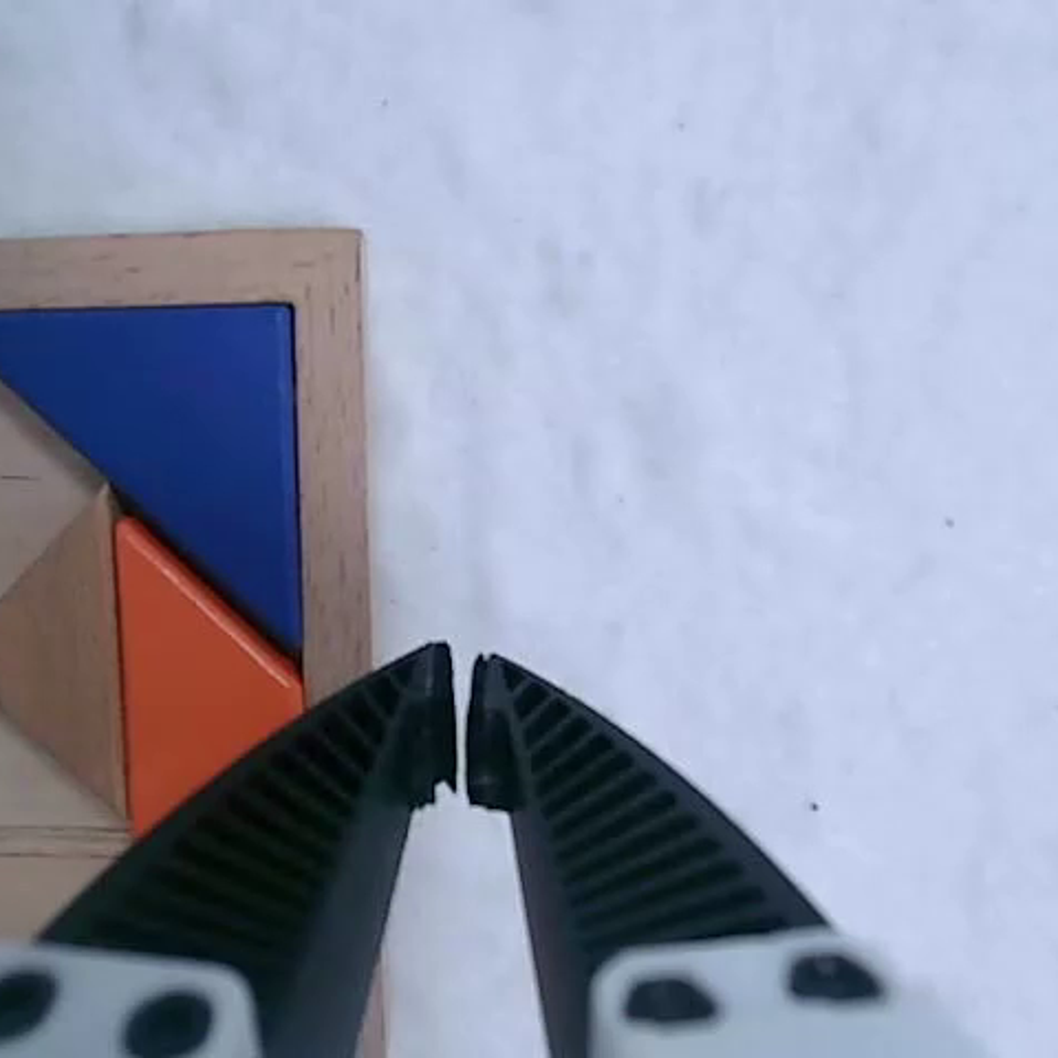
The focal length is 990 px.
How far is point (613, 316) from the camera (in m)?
0.145
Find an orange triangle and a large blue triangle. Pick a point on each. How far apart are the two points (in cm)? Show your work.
Orange triangle: at (206, 688), depth: about 13.9 cm
Large blue triangle: at (173, 397), depth: about 13.6 cm
Gap across the image: about 4.0 cm
Depth gap = 13.9 - 13.6 = 0.3 cm
Distance = sqrt(gap across the image^2 + depth gap^2) = sqrt(4.0^2 + 0.3^2) = 4.0 cm
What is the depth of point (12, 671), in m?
0.139
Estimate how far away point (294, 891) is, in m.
0.088
